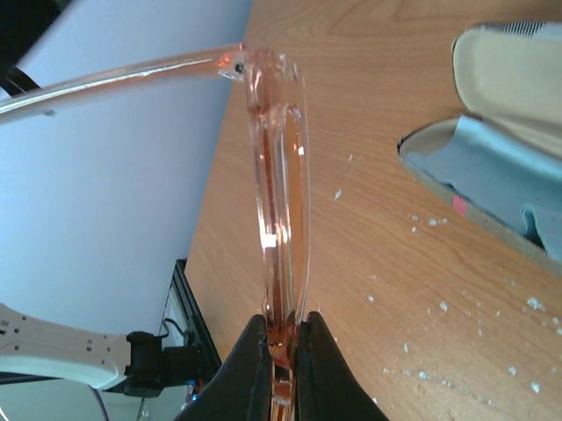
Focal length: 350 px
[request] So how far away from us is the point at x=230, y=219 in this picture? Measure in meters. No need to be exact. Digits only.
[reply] 0.59
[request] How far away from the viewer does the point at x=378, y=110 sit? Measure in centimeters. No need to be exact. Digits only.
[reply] 32
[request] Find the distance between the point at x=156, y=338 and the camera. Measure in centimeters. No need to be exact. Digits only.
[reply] 54
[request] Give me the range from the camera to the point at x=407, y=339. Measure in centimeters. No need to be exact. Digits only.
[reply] 25
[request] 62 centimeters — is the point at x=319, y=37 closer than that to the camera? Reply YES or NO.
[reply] YES
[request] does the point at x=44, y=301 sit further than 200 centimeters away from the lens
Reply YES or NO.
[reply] NO
